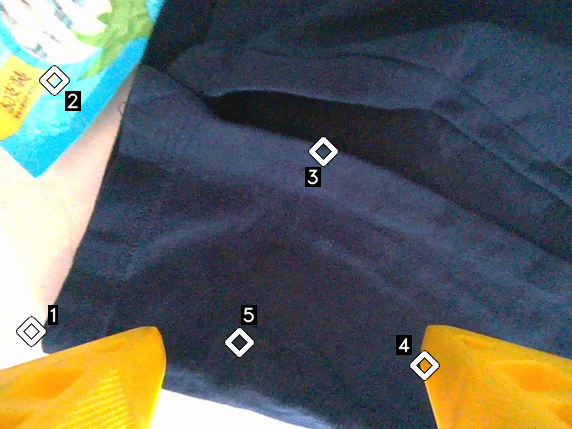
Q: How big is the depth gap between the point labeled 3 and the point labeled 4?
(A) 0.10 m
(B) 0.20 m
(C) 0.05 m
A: C
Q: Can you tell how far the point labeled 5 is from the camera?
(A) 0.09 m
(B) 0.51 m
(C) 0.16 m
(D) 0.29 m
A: C
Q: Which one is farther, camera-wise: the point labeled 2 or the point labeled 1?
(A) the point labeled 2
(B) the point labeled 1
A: B
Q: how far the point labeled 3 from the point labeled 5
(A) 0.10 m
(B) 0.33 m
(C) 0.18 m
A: A
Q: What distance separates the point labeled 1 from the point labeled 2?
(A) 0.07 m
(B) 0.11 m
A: B
